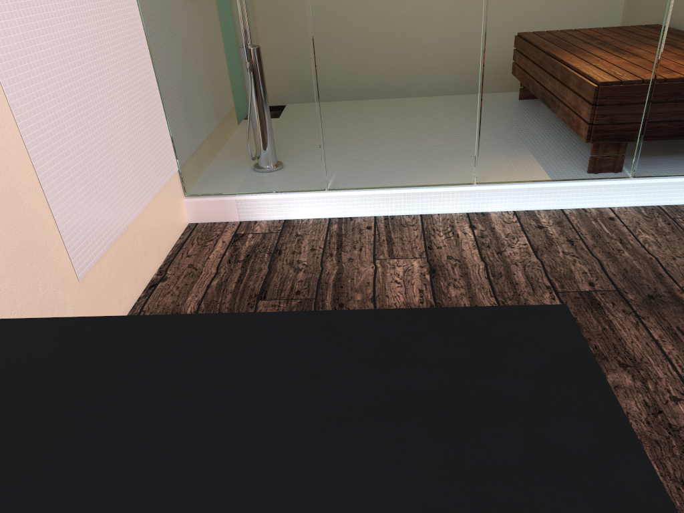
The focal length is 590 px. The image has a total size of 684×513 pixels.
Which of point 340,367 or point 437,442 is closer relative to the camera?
point 437,442

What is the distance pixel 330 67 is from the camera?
2.45 m

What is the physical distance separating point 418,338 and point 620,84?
2.33m

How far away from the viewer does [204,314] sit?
23.8 inches

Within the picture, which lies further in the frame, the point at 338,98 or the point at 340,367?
the point at 338,98

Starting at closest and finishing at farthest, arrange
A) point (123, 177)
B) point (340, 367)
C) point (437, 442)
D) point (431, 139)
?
point (437, 442) < point (340, 367) < point (123, 177) < point (431, 139)

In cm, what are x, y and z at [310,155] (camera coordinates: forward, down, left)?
(265, -56, 14)

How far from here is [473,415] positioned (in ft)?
1.49

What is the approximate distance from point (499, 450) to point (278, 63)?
2302mm

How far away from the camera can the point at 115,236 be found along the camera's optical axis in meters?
2.06

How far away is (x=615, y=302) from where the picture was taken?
6.58 feet

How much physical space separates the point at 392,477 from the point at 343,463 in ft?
0.12

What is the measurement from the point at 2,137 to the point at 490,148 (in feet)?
6.19

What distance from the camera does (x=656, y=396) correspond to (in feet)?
5.23

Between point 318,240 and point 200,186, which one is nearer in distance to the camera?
point 318,240

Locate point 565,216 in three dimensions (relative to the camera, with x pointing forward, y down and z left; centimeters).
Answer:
(264, -29, -100)

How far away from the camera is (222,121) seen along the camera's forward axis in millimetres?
2589

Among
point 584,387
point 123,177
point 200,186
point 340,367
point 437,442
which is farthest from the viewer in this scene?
point 200,186

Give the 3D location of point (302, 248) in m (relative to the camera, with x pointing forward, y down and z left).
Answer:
(2.52, -0.13, 0.17)

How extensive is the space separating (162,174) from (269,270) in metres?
0.65

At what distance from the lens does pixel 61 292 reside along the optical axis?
1710 millimetres

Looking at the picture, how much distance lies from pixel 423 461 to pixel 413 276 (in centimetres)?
184

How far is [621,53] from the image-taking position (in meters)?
2.36
